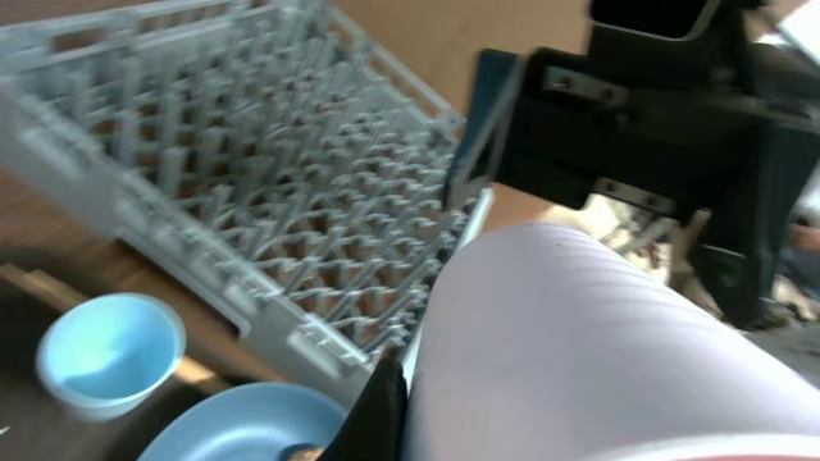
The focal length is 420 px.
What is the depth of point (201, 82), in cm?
53.9
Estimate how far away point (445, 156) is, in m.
0.74
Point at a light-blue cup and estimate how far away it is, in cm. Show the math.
Location: (112, 346)
Endpoints: (70, 310), (151, 391)
Size in pixels = sqrt((151 - 70)^2 + (391 - 310)^2) = 115 px
Real size ≈ 7.6 cm
Distance from the camera = focal length * real size / size in pixels = 420 * 7.6 / 115 = 27.8 cm
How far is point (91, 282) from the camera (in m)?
0.36
